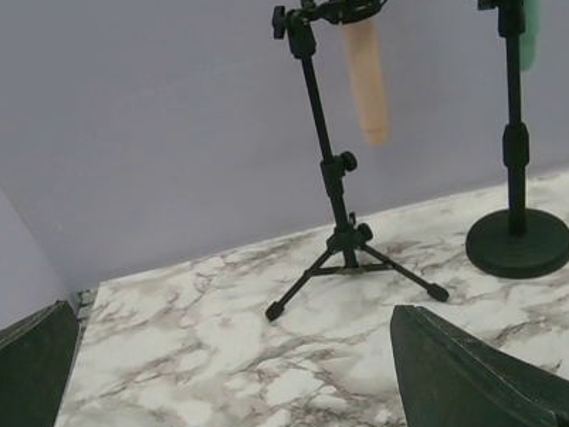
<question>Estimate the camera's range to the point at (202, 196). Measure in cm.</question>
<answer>about 73.0 cm</answer>
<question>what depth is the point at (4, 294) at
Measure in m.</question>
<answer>about 0.641 m</answer>
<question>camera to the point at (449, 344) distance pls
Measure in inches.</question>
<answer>about 4.3 in</answer>
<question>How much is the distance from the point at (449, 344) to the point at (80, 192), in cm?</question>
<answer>about 67.6 cm</answer>
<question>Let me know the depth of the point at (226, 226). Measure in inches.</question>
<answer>about 29.8 in</answer>
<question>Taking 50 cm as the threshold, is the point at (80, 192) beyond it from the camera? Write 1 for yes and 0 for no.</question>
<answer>1</answer>
